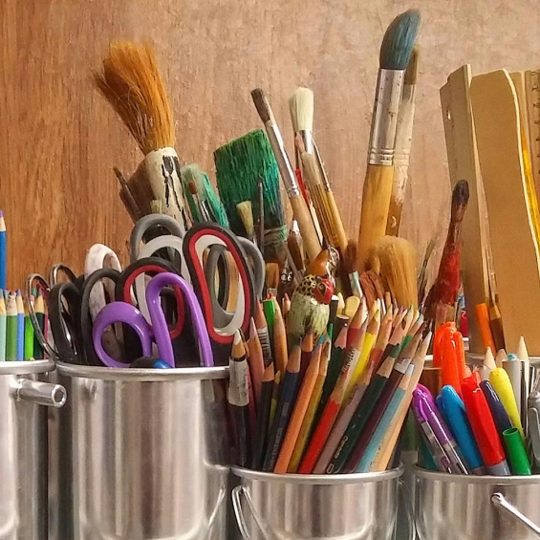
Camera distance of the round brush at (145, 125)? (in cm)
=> About 68.4 centimetres.
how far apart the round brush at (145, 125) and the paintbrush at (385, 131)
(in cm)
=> About 16.1 centimetres.
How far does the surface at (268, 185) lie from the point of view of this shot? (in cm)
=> About 67.1 centimetres.
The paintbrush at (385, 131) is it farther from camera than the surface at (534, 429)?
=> Yes.
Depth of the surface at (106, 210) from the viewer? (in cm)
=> About 83.4 centimetres.
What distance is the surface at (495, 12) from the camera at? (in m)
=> About 0.868 metres.
